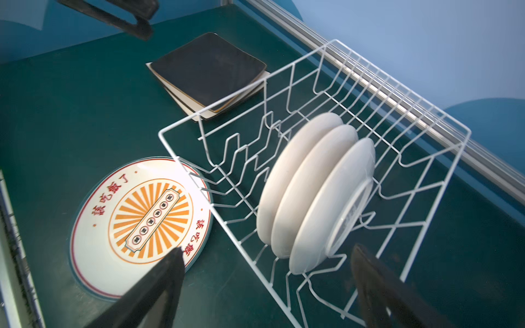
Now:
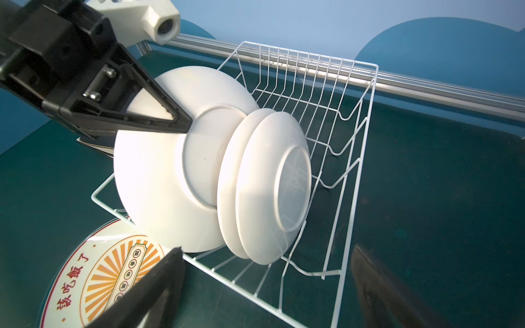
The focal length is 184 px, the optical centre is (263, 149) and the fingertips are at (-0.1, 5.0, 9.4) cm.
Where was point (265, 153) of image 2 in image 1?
[346, 179]
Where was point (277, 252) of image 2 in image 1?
[303, 268]
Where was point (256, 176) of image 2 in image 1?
[331, 199]
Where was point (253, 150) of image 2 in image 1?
[340, 172]
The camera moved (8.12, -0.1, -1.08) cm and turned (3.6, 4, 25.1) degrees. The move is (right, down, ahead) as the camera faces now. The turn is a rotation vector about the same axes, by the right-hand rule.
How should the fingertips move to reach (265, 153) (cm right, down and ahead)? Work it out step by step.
Match in image 1: (346, 179)
Lens distortion: small
With the camera's turn undone = (346, 179) rotated by (-3.6, -4, -25.1) degrees = (339, 155)
Shift in x = 339 - 265 = 74 px
Pixels from centre = 339 - 263 = 76 px
Depth = (focal length * move right - pixels from centre * move ahead) / shift = (184 * 8.12 - 76 * (-1.08)) / 74 = (1494.08 - (-82.08)) / 74 = 1576.16 / 74 = 21.3 cm
Right of the camera = (x - centre x) * depth / focal length = (265 - 263) * 21.3 / 184 = 0.2 cm
Down from the camera = (y - centre y) * depth / focal length = (153 - 149) * 21.3 / 184 = 0.5 cm
Offset = (right, down, depth) - fingertips = (0.2, 0.5, 21.3) - (-0.1, 5.0, 9.4) = (0.3, -4.5, 11.9) cm
If I closed now, would that point be between the fingertips? no
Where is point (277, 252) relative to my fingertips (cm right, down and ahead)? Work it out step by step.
Match in image 1: (303, 268)
Lens distortion: small
With the camera's turn undone = (303, 268) rotated by (-3.6, -4, -25.1) degrees = (341, 255)
Shift in x = 341 - 277 = 64 px
Pixels from centre = 341 - 263 = 78 px
Depth = (focal length * move right - pixels from centre * move ahead) / shift = (184 * 8.12 - 78 * (-1.08)) / 64 = (1494.08 - (-84.24)) / 64 = 1578.32 / 64 = 24.7 cm
Right of the camera ≈ 1.8 cm
Down from the camera ≈ 12.9 cm
Offset = (right, down, depth) - fingertips = (1.8, 12.9, 24.7) - (-0.1, 5.0, 9.4) = (1.9, 7.9, 15.3) cm
If I closed now, would that point be between the fingertips? no
